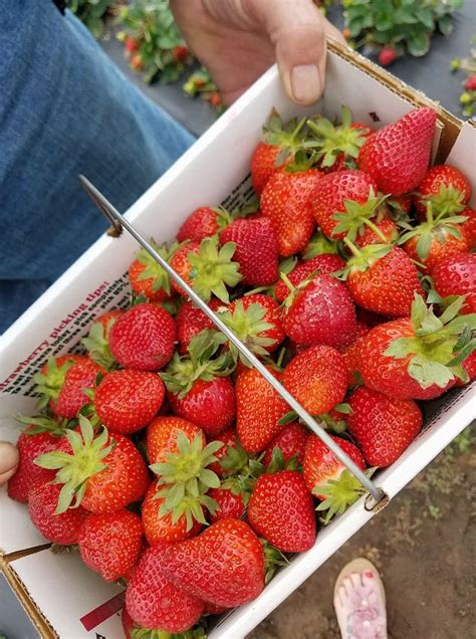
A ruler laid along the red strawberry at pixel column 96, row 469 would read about 2 in.
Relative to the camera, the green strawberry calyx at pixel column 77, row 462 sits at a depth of 16 in.
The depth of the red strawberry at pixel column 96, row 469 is 16 in.
